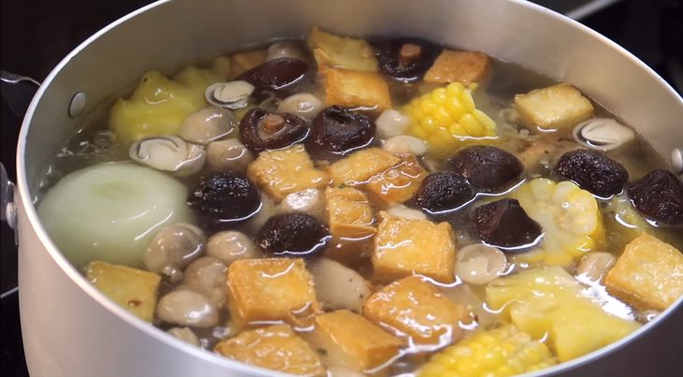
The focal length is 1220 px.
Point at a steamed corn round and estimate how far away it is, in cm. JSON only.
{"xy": [448, 119], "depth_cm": 65.8}
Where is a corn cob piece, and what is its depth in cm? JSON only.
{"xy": [560, 221], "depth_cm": 60.9}
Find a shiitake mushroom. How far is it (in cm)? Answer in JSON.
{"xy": [293, 235], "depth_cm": 58.5}
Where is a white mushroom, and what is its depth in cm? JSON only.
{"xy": [168, 154], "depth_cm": 63.6}
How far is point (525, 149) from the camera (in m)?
0.653
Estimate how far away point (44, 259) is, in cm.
51.7
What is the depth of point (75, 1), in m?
0.766
